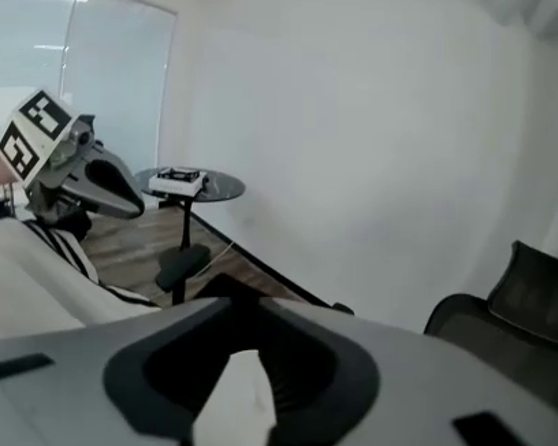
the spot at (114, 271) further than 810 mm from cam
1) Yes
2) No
1) Yes
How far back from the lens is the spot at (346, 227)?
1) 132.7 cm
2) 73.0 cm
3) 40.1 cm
1) 132.7 cm
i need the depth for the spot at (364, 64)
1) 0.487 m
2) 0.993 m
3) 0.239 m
2) 0.993 m
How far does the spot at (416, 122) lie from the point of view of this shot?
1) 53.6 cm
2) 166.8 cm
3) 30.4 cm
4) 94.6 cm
4) 94.6 cm
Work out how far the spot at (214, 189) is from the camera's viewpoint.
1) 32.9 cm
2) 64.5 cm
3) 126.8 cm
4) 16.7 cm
3) 126.8 cm
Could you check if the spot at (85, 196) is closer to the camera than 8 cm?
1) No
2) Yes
1) No
